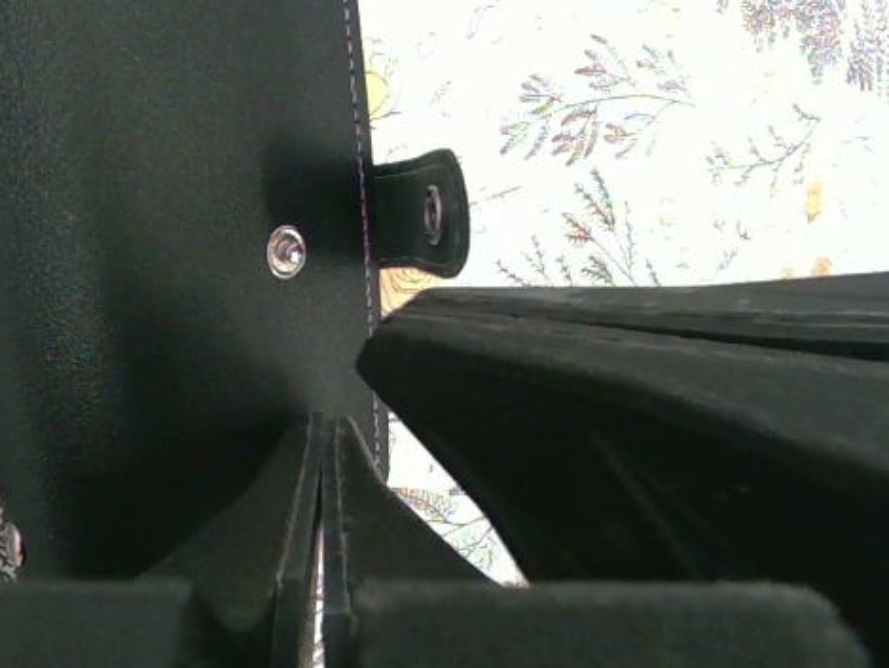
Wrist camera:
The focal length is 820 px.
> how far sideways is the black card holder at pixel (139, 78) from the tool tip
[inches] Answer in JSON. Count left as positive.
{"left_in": 1.0}
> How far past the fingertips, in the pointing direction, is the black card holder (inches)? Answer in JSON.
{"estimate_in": 0.9}
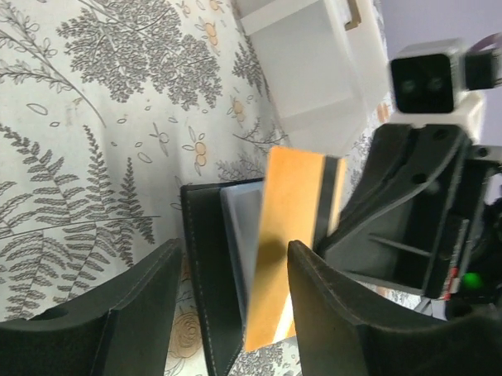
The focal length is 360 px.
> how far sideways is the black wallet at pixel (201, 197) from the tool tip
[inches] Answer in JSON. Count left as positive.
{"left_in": 0.7}
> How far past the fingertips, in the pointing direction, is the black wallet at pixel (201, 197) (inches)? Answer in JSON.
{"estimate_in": 1.3}
